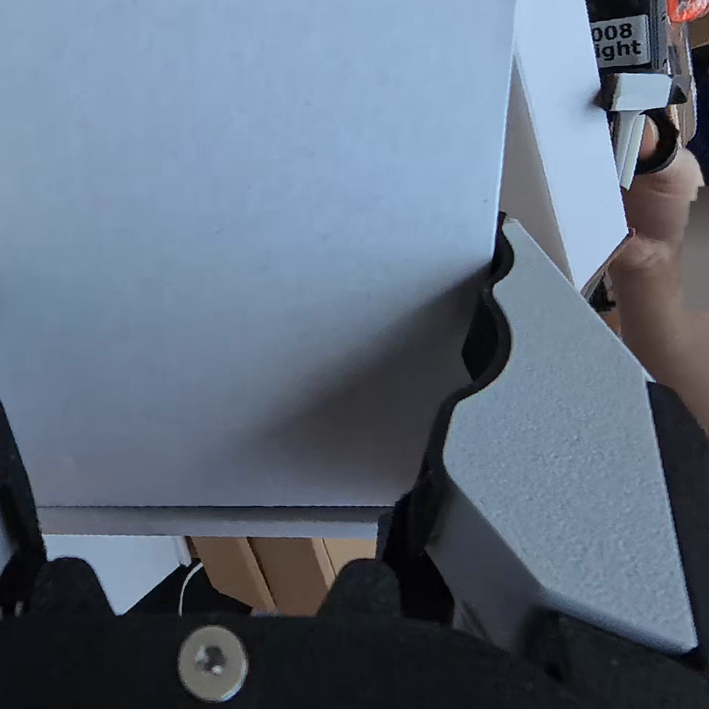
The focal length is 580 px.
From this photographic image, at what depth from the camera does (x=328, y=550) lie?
0.250m

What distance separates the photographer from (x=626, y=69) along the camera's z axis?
0.392 meters

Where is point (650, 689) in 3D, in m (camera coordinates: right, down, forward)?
(0.025, 0.028, 0.065)

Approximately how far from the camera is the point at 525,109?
235mm

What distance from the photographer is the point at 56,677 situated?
5.0 centimetres

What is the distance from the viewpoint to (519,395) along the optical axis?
0.089 meters

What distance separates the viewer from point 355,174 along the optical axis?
0.341 ft

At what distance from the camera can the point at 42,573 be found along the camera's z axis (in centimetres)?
6.0

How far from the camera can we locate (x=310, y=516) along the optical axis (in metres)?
0.141

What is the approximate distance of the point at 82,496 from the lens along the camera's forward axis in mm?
129
